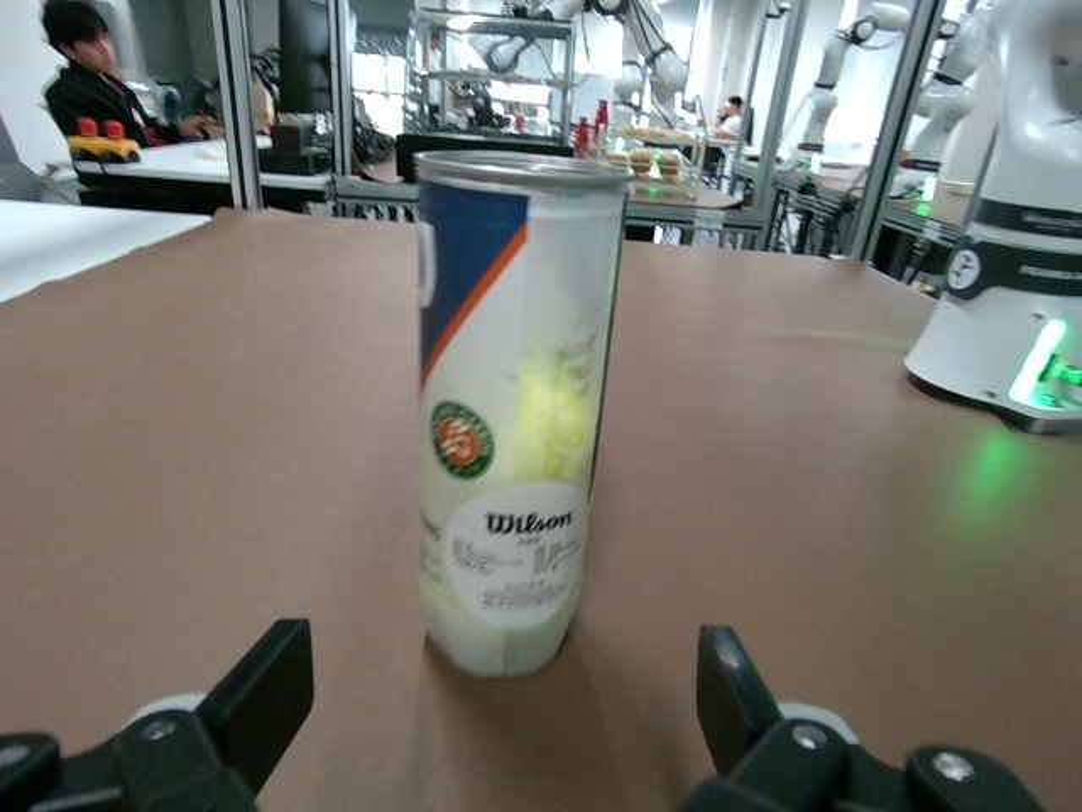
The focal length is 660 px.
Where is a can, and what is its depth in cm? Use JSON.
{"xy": [513, 391], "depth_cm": 21.6}
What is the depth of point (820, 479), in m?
0.473
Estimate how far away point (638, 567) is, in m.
0.365
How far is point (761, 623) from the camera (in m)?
0.332
